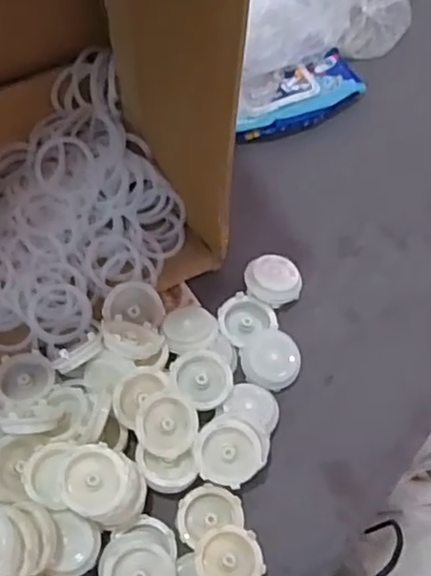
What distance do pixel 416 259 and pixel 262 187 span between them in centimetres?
18.7

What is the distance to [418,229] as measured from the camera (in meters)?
0.710

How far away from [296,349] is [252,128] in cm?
27.9

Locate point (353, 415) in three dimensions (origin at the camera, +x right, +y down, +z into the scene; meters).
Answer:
(0.132, 0.123, 0.603)

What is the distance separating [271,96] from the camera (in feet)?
2.521

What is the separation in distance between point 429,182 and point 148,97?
1.127 ft

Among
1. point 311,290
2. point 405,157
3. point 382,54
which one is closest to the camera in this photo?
point 311,290

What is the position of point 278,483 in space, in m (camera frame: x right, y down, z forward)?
(0.060, 0.185, 0.585)

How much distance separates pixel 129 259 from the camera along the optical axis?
2.139 ft

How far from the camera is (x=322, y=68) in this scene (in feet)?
2.632

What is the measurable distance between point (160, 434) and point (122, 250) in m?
0.198

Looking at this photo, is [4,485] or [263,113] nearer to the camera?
[4,485]

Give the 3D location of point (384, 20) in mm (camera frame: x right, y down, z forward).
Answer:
(215, -339, 854)

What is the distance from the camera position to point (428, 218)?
717 millimetres

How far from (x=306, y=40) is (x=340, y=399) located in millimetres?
435

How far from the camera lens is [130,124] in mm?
644

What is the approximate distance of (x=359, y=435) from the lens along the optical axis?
0.593 metres

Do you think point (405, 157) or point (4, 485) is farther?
point (405, 157)

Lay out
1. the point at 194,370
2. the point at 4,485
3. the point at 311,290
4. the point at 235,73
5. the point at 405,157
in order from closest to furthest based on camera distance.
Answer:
1. the point at 235,73
2. the point at 4,485
3. the point at 194,370
4. the point at 311,290
5. the point at 405,157

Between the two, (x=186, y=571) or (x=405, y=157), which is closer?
(x=186, y=571)

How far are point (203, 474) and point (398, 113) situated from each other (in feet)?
1.625

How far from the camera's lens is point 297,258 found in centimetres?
69.5

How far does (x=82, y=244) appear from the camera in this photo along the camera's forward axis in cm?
63.6
